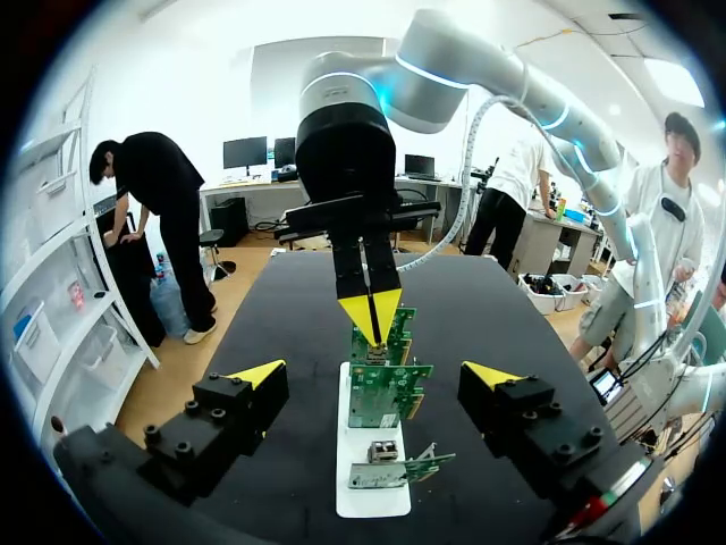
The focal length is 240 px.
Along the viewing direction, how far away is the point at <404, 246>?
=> Maybe 2.665 metres.
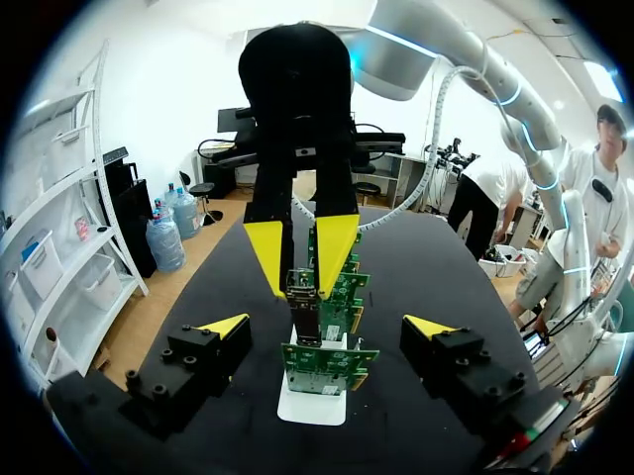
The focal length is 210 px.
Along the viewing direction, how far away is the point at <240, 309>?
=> Maybe 0.312 metres.
